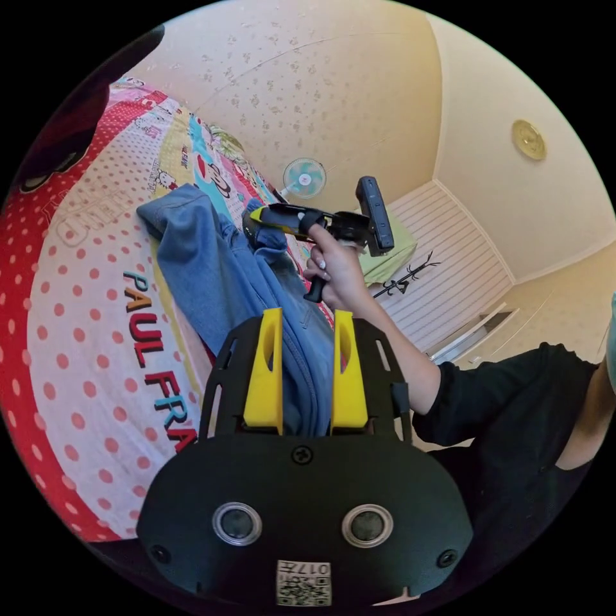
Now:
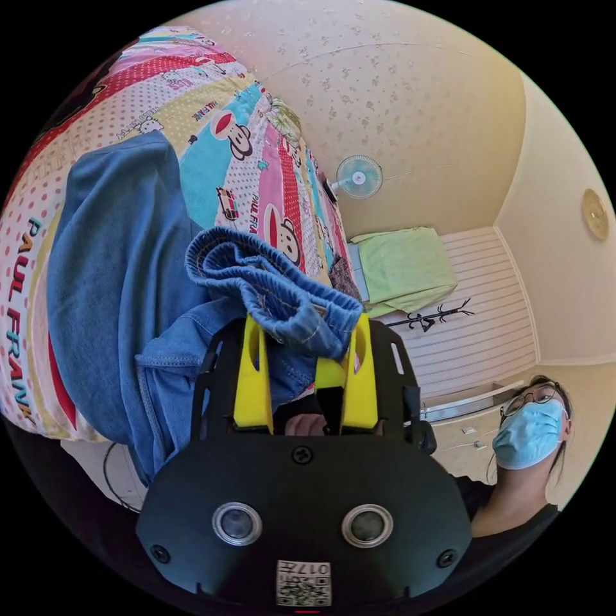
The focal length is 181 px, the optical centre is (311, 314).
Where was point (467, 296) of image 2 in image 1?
[429, 250]
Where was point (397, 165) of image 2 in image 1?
[334, 157]
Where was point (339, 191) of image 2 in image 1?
[290, 196]
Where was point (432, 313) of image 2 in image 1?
[404, 275]
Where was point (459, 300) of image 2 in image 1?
[423, 256]
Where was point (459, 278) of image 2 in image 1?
[416, 236]
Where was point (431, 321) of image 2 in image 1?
[405, 283]
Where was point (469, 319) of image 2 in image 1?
[438, 269]
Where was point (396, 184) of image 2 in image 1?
[337, 173]
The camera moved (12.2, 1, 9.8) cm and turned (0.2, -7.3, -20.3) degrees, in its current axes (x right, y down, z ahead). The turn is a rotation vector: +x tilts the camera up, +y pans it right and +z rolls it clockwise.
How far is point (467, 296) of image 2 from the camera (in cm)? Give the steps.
Same point in image 1: (429, 250)
Lens distortion: too large to triangulate
Estimated depth ~ 166.8 cm
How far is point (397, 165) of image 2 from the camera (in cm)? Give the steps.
Same point in image 1: (334, 157)
Lens distortion: too large to triangulate
Estimated depth ~ 110.5 cm
